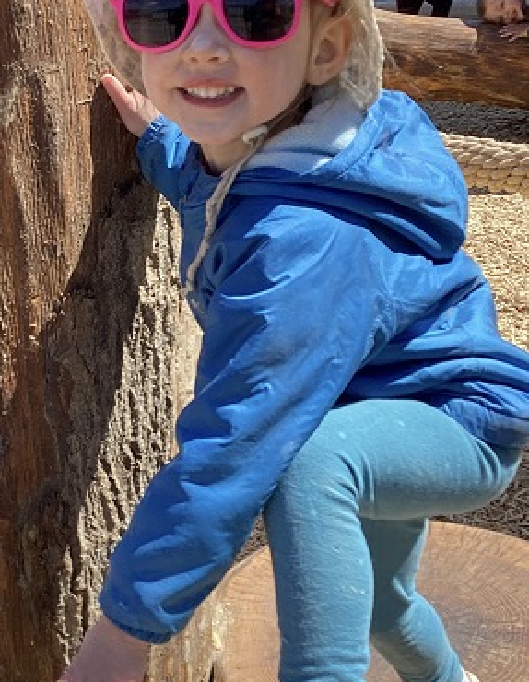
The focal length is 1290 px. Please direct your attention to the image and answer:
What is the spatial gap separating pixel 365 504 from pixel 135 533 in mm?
270

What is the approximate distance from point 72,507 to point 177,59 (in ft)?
1.95

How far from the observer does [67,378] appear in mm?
1537

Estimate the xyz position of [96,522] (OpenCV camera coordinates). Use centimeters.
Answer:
(-22, 24, 165)

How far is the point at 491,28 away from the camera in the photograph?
5.87m

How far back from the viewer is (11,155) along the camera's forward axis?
140 cm

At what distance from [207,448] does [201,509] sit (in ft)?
0.19

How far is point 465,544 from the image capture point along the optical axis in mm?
2341

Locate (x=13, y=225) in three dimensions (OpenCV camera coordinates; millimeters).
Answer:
(-278, -128, 1425)

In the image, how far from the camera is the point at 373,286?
1.32 m

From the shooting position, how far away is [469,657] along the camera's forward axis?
2.04 meters

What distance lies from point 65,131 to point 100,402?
35 cm

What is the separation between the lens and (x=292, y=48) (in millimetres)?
1352

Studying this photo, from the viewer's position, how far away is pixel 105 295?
5.13ft

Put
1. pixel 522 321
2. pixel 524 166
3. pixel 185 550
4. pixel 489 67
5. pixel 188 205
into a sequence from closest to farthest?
pixel 185 550 → pixel 188 205 → pixel 524 166 → pixel 522 321 → pixel 489 67

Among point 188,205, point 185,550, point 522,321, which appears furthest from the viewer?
point 522,321

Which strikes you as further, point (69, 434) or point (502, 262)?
point (502, 262)

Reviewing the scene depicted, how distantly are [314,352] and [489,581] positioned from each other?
43.7 inches

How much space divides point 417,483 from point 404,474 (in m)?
0.03

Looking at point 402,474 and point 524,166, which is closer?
point 402,474

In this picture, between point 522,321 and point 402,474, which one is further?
point 522,321

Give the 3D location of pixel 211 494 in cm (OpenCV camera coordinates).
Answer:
(-5, 15, 122)

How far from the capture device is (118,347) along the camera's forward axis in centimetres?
160
